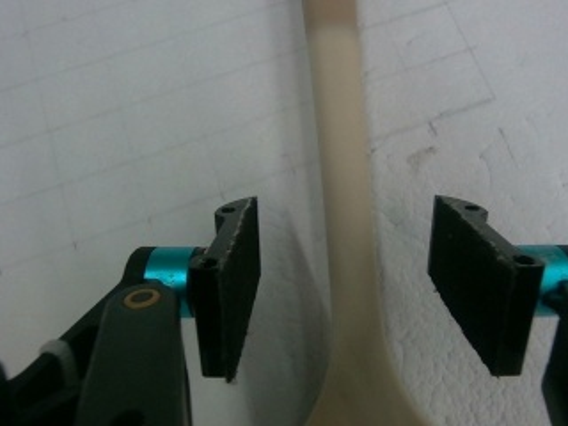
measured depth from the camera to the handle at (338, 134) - 4.9in
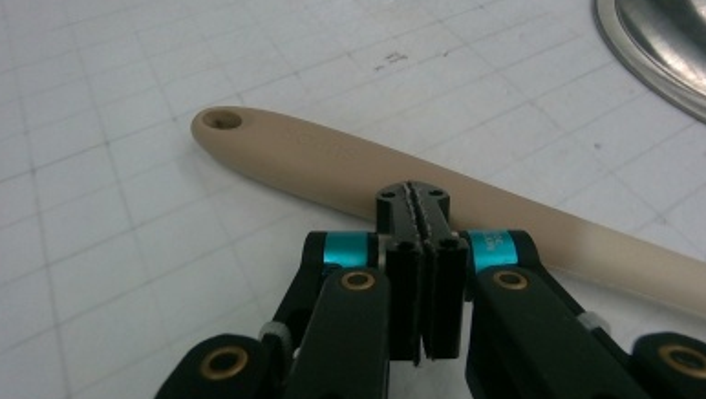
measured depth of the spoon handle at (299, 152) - 4.3in
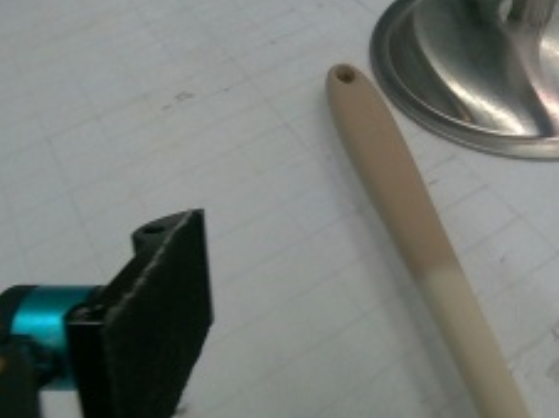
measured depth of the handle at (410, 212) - 7.3in
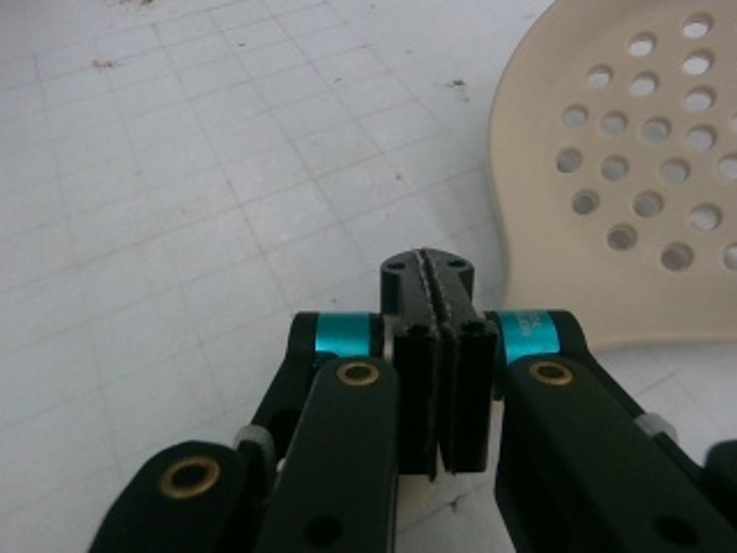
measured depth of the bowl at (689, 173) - 4.8in
